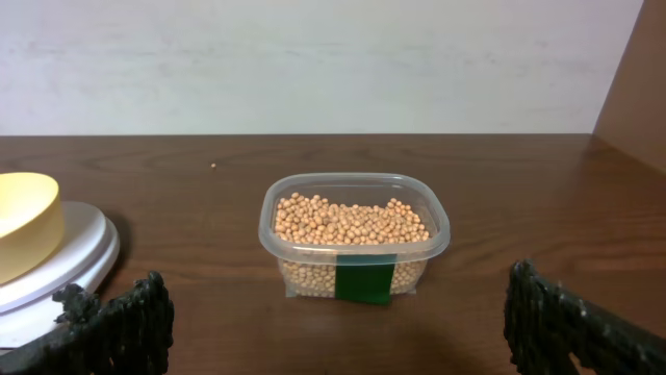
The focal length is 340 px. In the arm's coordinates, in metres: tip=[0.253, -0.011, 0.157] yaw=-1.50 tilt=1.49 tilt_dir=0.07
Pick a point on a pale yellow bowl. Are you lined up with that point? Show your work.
Pale yellow bowl: pixel (31, 211)
Spot straight below the gripper: below the picture
Error right in the picture ~ -0.244 m
Error up in the picture ~ 0.159 m
Picture right, in the arm's axes = (cos(yaw), sin(yaw)) = (cos(-1.50), sin(-1.50)) = (0.071, -0.997)
Picture up, in the arm's axes = (-sin(yaw), cos(yaw)) = (0.997, 0.071)
Move = error right * picture right + error up * picture up = -0.244 * (0.071, -0.997) + 0.159 * (0.997, 0.071) = (0.141, 0.255) m
Goal = tip + move = (0.253, -0.011) + (0.141, 0.255) = (0.394, 0.244) m
Length of the move = sqrt(0.141**2 + 0.255**2) = 0.291 m
Lined up (within 0.02 m)? 0.291 >= 0.02, so no
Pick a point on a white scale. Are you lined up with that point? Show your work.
White scale: pixel (79, 261)
Spot straight below the gripper: below the picture
Error right in the picture ~ -0.216 m
Error up in the picture ~ 0.151 m
Picture right, in the arm's axes = (cos(yaw), sin(yaw)) = (cos(-1.50), sin(-1.50)) = (0.071, -0.997)
Picture up, in the arm's axes = (-sin(yaw), cos(yaw)) = (0.997, 0.071)
Move = error right * picture right + error up * picture up = -0.216 * (0.071, -0.997) + 0.151 * (0.997, 0.071) = (0.135, 0.226) m
Goal = tip + move = (0.253, -0.011) + (0.135, 0.226) = (0.388, 0.215) m
Length of the move = sqrt(0.135**2 + 0.226**2) = 0.263 m
Lined up (within 0.02 m)? 0.263 >= 0.02, so no
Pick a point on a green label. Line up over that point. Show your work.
Green label: pixel (361, 280)
Spot straight below the gripper: below the picture
Error right in the picture ~ 0.026 m
Error up in the picture ~ 0.139 m
Picture right, in the arm's axes = (cos(yaw), sin(yaw)) = (cos(-1.50), sin(-1.50)) = (0.071, -0.997)
Picture up, in the arm's axes = (-sin(yaw), cos(yaw)) = (0.997, 0.071)
Move = error right * picture right + error up * picture up = 0.026 * (0.071, -0.997) + 0.139 * (0.997, 0.071) = (0.140, -0.016) m
Goal = tip + move = (0.253, -0.011) + (0.140, -0.016) = (0.393, -0.027) m
Length of the move = sqrt(0.140**2 + (-0.016)**2) = 0.141 m
Lined up before the move (within 0.02 m)? 0.141 >= 0.02, so no
